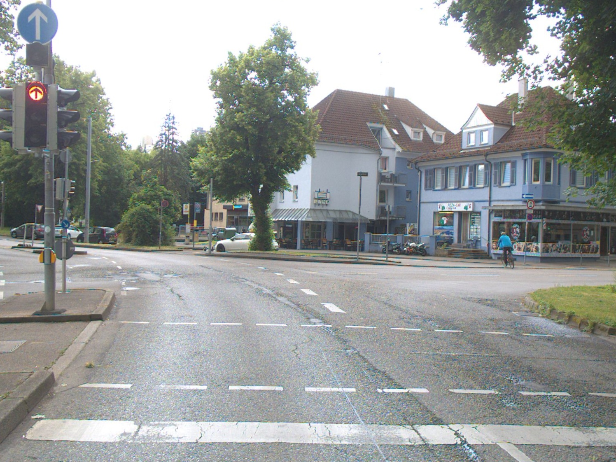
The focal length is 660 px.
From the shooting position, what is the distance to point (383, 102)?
65600mm

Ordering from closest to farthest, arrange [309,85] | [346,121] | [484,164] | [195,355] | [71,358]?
[71,358]
[195,355]
[309,85]
[484,164]
[346,121]

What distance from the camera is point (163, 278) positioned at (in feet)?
62.0

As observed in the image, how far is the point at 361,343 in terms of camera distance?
8.88 metres

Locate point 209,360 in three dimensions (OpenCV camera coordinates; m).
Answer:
(-1.09, 1.38, 7.43)

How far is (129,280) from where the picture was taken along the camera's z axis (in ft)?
59.9

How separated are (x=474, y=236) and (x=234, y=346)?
1703 inches

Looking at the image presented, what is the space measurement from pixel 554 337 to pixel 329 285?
8.38m

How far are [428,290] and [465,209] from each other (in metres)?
33.1

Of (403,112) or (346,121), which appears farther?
(403,112)

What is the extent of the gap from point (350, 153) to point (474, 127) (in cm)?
1216

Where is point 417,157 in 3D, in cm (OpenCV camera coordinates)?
(1020, -649, 6170)

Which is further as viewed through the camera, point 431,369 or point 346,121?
point 346,121

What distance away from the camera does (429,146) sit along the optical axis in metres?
62.4

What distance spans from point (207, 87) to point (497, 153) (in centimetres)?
2177

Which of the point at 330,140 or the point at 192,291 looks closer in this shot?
the point at 192,291

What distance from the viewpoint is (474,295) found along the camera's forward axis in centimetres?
1716

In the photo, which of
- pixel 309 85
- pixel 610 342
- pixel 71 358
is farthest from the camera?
pixel 309 85

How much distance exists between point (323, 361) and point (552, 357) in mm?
2971

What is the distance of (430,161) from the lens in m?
53.1

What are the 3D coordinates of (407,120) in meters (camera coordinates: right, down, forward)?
(9.57, -10.08, 63.77)

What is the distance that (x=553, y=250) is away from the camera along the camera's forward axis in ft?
144

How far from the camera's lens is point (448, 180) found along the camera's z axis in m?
52.1
